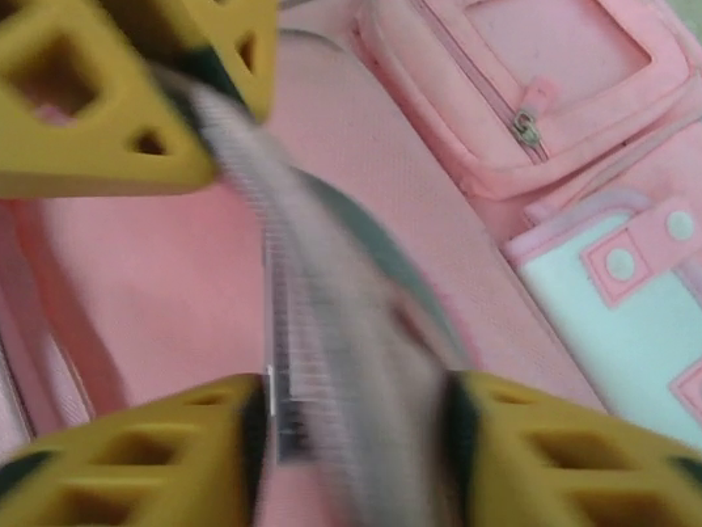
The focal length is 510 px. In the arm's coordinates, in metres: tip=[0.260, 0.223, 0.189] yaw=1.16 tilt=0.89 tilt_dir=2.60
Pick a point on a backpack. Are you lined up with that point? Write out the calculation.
Backpack: at (541, 167)
Going straight down, the gripper lands at: (368, 405)
Error right in the picture ≈ 0.085 m
Error up in the picture ≈ 0.096 m
Picture right, in the arm's axes = (cos(yaw), sin(yaw)) = (cos(1.16), sin(1.16)) = (0.399, 0.917)
Picture up, in the arm's axes = (-sin(yaw), cos(yaw)) = (-0.917, 0.399)
Move = error right × picture right + error up × picture up = 0.085 × (0.399, 0.917) + 0.096 × (-0.917, 0.399) = (-0.054, 0.116) m
New position = tip + move = (0.260, 0.223) + (-0.054, 0.116) = (0.206, 0.339) m
Distance to move = √((-0.054)² + 0.116²) = 0.128 m
Lined up (within 0.02 m)? 0.128 ≥ 0.02, so no
